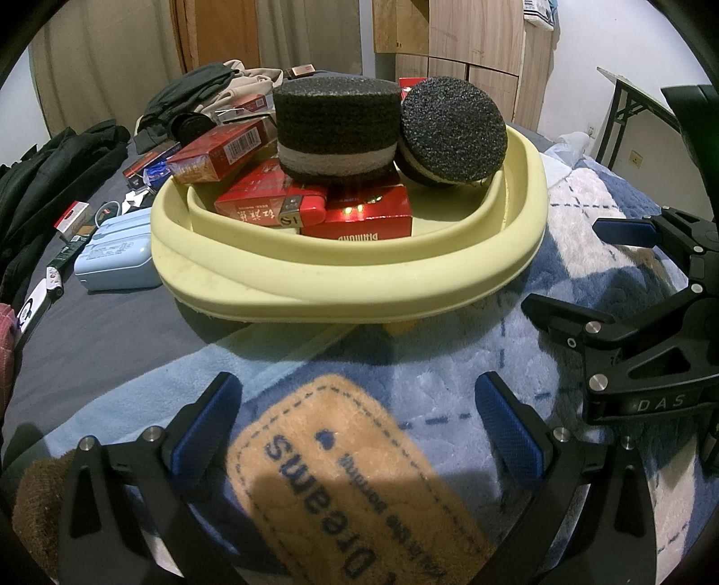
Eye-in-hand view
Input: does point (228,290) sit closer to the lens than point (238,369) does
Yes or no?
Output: yes
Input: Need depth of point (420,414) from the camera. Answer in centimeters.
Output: 10.6 cm
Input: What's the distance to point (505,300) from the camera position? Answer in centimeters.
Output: 13.1 cm
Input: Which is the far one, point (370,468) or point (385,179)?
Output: point (385,179)
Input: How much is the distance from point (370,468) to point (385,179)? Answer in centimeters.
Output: 13.9 cm
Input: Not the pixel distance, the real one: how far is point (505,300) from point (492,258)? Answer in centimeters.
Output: 5.3 cm
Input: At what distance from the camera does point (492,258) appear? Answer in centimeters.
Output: 9.0 cm
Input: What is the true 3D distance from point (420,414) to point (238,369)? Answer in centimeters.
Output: 8.5 cm
